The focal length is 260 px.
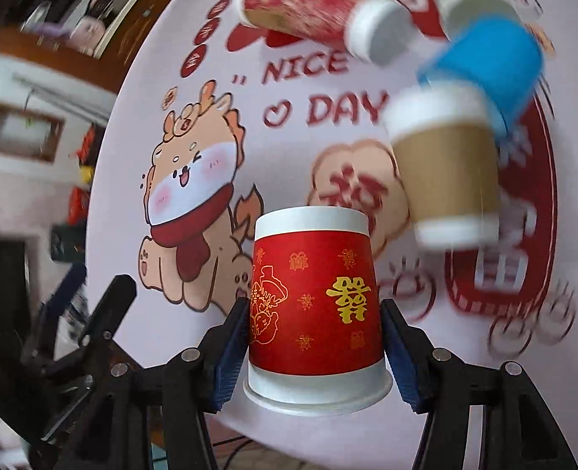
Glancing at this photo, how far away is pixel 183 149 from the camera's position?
0.288m

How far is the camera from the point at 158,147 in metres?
0.317

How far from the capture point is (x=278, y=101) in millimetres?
228

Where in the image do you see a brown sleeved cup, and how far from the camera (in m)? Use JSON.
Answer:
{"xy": [447, 163], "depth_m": 0.108}

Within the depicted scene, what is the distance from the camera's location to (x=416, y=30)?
166 mm

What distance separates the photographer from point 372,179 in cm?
18.4

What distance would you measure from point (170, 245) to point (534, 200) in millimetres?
361

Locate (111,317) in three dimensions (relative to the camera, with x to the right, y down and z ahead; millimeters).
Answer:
(-102, 45, 115)

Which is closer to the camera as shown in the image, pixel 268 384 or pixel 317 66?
pixel 268 384

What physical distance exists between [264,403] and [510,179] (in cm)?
20.6

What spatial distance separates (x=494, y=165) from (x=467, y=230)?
0.138ft

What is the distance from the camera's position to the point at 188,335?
268 mm

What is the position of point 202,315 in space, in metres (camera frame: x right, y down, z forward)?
(-0.095, 0.085, 0.257)

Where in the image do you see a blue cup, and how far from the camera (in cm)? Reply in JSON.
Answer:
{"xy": [489, 62], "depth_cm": 9.2}

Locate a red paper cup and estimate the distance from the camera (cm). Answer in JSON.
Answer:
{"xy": [314, 306], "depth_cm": 8.6}

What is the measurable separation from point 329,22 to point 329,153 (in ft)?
0.372

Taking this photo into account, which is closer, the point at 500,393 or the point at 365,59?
the point at 500,393

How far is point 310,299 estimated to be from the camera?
0.087m

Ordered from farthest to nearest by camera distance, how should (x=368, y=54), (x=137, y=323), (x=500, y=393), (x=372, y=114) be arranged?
(x=137, y=323)
(x=372, y=114)
(x=368, y=54)
(x=500, y=393)

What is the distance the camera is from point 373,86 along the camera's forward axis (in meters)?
0.185
